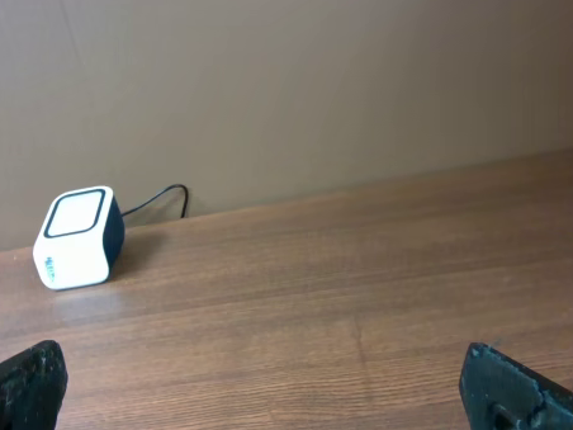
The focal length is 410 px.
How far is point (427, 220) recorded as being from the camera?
1.693 feet

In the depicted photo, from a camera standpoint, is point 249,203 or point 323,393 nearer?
point 323,393

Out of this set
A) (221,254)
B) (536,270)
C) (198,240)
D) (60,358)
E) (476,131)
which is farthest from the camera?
(476,131)

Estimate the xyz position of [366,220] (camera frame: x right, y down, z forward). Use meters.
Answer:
(0.103, 0.007, 0.539)

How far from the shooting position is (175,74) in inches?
21.66

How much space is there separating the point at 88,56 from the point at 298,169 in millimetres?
331

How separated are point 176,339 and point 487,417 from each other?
1.120 feet

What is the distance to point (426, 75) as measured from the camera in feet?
1.893

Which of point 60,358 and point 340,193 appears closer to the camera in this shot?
point 60,358

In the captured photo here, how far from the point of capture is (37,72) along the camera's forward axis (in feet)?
1.755

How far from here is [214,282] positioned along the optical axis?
0.464m

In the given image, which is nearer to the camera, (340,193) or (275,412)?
(275,412)

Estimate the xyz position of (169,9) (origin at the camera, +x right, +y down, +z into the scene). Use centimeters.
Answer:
(-15.0, -26.3, 51.3)

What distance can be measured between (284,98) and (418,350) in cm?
38.0

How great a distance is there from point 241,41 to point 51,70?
26.1cm

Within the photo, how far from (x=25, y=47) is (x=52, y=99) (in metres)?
0.071

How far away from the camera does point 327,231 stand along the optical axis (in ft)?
1.731

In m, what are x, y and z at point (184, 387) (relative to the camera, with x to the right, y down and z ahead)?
(-0.083, 0.141, 0.332)

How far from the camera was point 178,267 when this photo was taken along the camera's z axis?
506 mm

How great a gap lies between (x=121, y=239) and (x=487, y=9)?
576 millimetres

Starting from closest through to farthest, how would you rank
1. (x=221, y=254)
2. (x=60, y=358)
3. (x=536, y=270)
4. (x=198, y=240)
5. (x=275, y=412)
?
(x=60, y=358) → (x=275, y=412) → (x=536, y=270) → (x=221, y=254) → (x=198, y=240)

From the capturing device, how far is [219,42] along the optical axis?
0.536 meters

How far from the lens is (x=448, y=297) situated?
1.259 feet
